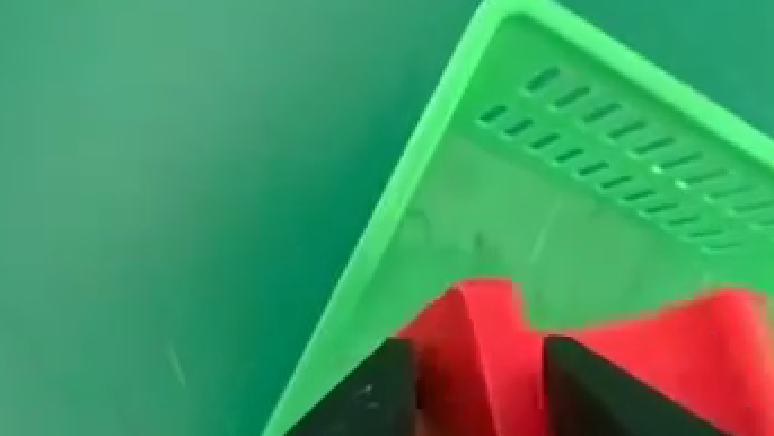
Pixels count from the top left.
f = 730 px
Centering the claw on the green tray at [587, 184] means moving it 33mm right and 8mm up.
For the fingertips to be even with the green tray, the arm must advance 79mm.
